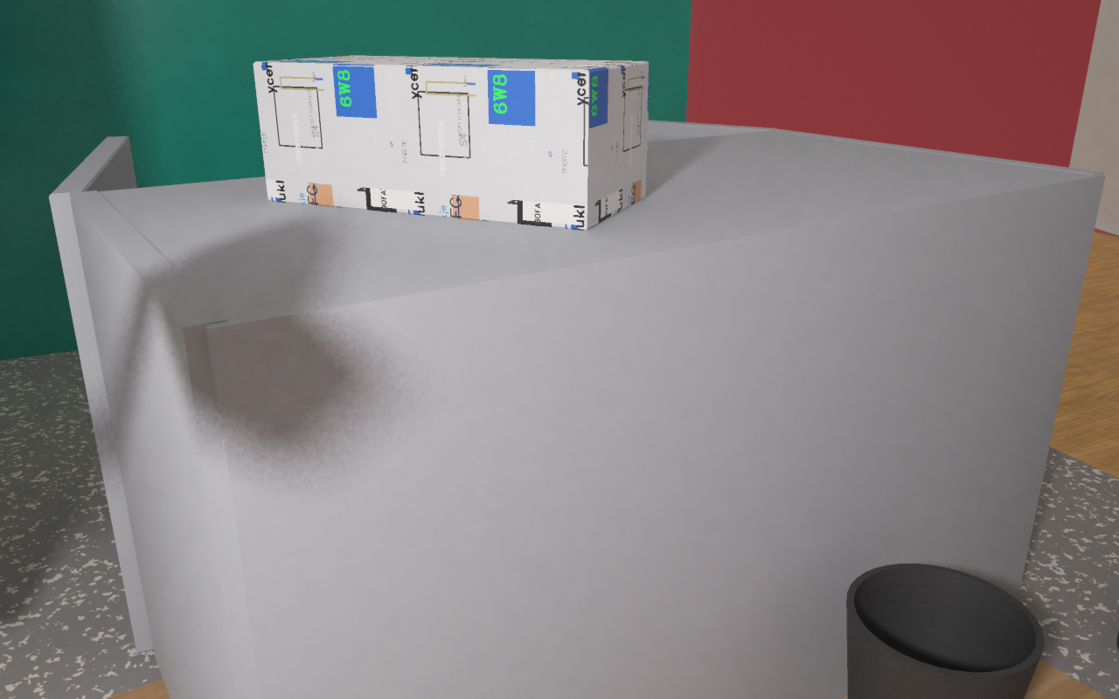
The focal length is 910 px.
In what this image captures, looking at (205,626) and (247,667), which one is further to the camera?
(205,626)

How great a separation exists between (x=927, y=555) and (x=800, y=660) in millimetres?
93

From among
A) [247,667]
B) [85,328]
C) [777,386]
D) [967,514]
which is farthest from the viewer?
[967,514]

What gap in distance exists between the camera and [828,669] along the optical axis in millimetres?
445

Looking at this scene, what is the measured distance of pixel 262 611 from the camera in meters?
0.262

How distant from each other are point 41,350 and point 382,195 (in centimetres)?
73.0

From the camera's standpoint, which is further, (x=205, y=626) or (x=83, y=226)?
(x=83, y=226)

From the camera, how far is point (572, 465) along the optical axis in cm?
31.3

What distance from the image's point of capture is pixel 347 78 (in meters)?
0.354

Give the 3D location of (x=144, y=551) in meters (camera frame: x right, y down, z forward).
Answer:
(-0.194, 0.095, 0.426)

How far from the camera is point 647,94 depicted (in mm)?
379

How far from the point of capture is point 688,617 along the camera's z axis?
0.372 metres

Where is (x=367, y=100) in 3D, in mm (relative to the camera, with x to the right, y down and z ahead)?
(-75, -97, 354)

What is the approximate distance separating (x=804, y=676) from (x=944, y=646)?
2.61 inches

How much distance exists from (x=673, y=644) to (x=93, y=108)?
0.796 m

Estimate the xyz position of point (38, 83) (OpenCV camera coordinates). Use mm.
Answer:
(-490, -250, 856)

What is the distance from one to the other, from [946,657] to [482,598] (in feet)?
0.749

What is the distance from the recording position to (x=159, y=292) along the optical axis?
0.851 feet

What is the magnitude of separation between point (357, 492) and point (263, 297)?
0.063 metres

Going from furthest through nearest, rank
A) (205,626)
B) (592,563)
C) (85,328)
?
1. (85,328)
2. (592,563)
3. (205,626)

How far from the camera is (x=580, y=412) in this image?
0.308m

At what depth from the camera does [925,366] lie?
1.362 feet
